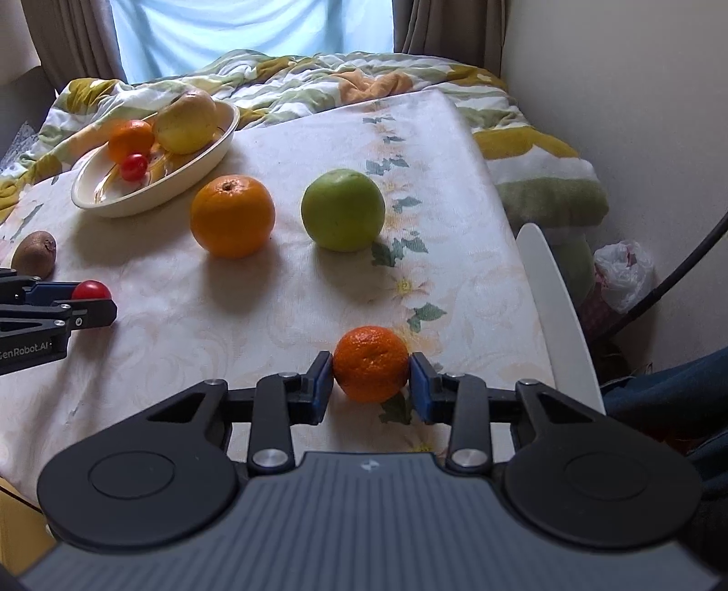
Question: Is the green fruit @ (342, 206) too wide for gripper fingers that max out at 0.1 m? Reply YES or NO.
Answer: NO

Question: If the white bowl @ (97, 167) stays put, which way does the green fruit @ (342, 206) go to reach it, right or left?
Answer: left

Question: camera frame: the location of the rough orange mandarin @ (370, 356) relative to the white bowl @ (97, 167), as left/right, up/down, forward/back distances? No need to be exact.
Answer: right: 0.31 m, down: 0.16 m and back: 0.15 m

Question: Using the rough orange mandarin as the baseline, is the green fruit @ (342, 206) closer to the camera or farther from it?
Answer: farther

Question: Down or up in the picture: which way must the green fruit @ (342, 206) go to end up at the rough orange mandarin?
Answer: down

